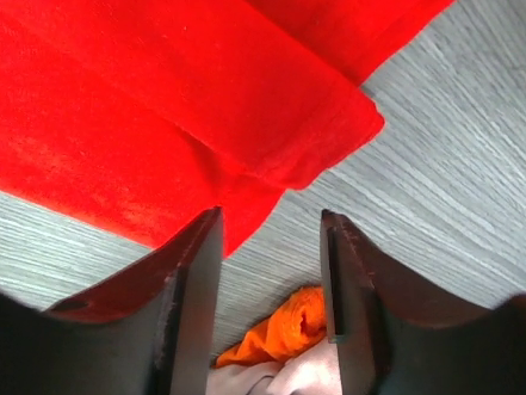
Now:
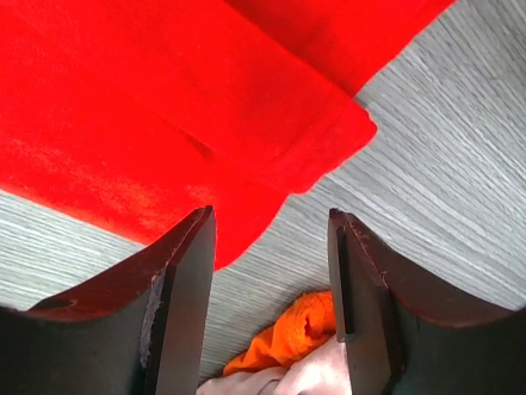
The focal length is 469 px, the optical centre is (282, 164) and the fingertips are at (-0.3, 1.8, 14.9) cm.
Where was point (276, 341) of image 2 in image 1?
[270, 336]
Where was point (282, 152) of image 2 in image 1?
[280, 146]
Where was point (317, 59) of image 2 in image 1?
[320, 44]
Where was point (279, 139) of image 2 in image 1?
[277, 133]
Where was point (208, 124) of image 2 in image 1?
[199, 115]
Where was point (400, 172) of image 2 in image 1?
[407, 166]
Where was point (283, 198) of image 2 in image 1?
[280, 194]
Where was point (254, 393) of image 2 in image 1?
[247, 388]
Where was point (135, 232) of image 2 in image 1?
[119, 225]
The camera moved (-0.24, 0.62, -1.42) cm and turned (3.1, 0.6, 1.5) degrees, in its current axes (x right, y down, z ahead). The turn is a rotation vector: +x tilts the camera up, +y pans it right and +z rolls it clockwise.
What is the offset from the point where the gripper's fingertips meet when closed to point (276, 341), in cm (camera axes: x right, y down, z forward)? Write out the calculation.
Same point in image 1: (270, 336)
Lens distortion: small
Without the rotation = (270, 336) rotated by (-3.1, -0.6, -1.5) degrees = (270, 366)
Shift in y = 366 - 341 = 25 px
Pixels from centre = 366 - 164 = 202 px
Depth = (focal length × move down - pixels from centre × move ahead) / shift = (469 × 0.62 - 202 × (-1.42)) / 25 = (290.78 - (-286.84)) / 25 = 577.62 / 25 = 23.1 cm
Right of the camera = (x - centre x) × depth / focal length = (276 - 282) × 23.1 / 469 = -0.3 cm
Down from the camera = (y - centre y) × depth / focal length = (341 - 164) × 23.1 / 469 = 8.7 cm
From the fingertips = (right, down, depth) - fingertips = (-0.3, 8.7, 23.1) - (-0.3, 1.8, 14.9) = (0.0, 6.9, 8.2) cm
If I closed now, would that point be between the fingertips? no
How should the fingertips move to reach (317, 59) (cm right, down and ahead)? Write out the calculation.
Same point in image 1: (320, 44)
Lens distortion: small
Without the rotation = (320, 44) rotated by (-3.1, -0.6, -1.5) degrees = (312, 70)
Shift in y = 70 - 59 = 11 px
Pixels from centre = 70 - 164 = -94 px
Depth = (focal length × move down - pixels from centre × move ahead) / shift = (469 × 0.62 - (-94) × (-1.42)) / 11 = (290.78 - 133.48) / 11 = 157.3 / 11 = 14.3 cm
Right of the camera = (x - centre x) × depth / focal length = (317 - 282) × 14.3 / 469 = 1.1 cm
Down from the camera = (y - centre y) × depth / focal length = (59 - 164) × 14.3 / 469 = -3.2 cm
From the fingertips = (right, down, depth) - fingertips = (1.1, -3.2, 14.3) - (-0.3, 1.8, 14.9) = (1.4, -5.0, -0.6) cm
If I closed now, would that point be between the fingertips? no
